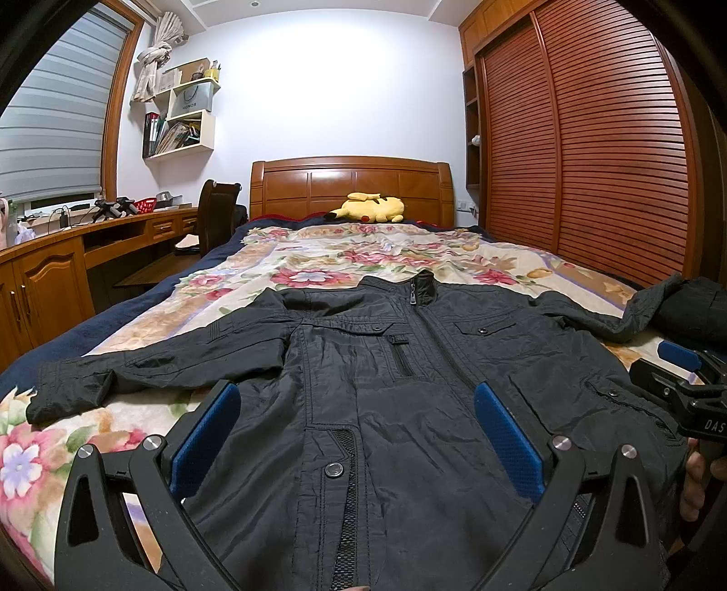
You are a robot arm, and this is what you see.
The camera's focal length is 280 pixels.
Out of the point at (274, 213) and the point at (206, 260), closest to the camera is the point at (206, 260).
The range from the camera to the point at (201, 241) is 1091 mm.
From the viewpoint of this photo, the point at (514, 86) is 973 mm away.
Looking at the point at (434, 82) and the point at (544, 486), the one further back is the point at (434, 82).
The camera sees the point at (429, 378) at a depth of 286 mm.
